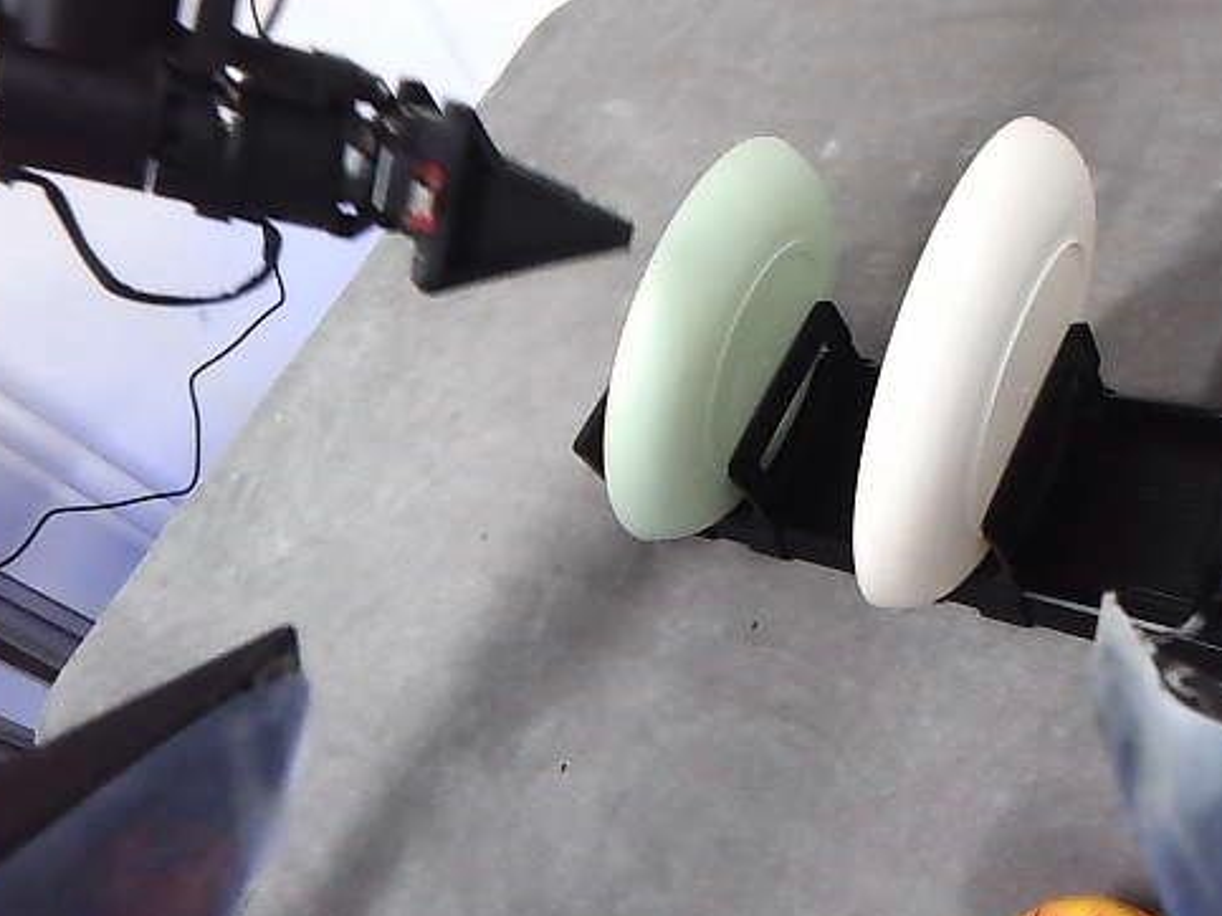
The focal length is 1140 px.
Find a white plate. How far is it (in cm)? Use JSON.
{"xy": [993, 302], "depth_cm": 37.5}
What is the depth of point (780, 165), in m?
0.495
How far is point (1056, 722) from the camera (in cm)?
47.0
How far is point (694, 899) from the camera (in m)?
0.501
